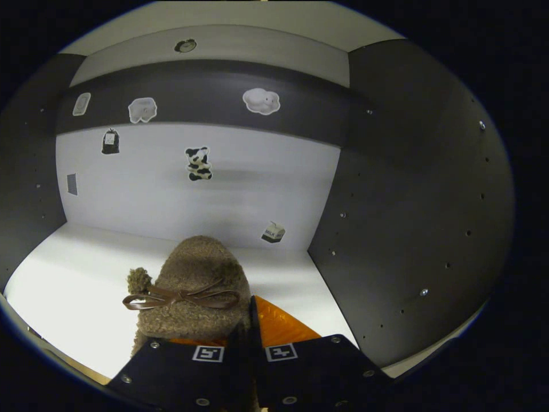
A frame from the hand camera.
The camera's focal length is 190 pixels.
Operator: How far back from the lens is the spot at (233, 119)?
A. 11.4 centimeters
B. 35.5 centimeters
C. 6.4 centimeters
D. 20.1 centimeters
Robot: D
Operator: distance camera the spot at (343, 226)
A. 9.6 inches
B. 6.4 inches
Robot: A
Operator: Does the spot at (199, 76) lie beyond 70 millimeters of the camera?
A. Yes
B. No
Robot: A
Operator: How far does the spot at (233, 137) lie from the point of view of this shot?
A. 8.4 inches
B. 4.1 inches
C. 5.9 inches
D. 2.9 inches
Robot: A
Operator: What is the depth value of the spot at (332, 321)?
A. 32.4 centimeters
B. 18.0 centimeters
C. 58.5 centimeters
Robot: B
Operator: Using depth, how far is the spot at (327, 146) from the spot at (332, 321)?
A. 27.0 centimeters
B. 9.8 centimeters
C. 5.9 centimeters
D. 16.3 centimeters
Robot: A
